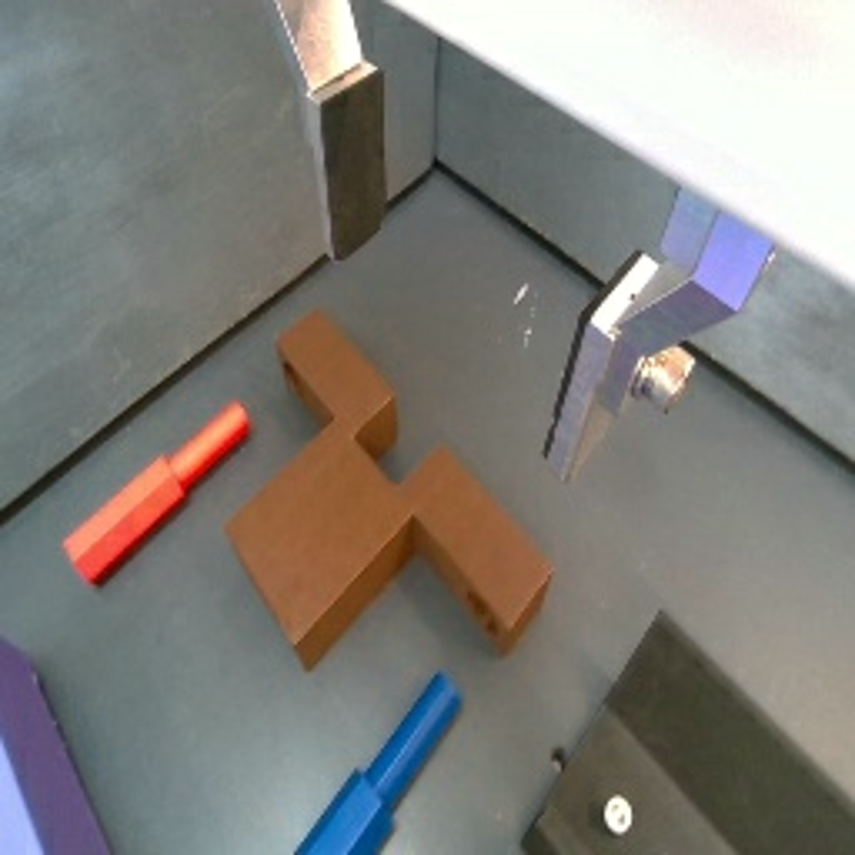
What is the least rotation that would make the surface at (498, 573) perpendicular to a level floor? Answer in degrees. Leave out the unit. 89
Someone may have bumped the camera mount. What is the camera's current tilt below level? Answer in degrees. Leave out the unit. 53
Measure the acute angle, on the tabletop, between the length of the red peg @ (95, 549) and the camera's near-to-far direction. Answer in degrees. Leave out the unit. 44
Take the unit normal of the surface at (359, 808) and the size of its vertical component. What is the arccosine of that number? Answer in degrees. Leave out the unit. 2
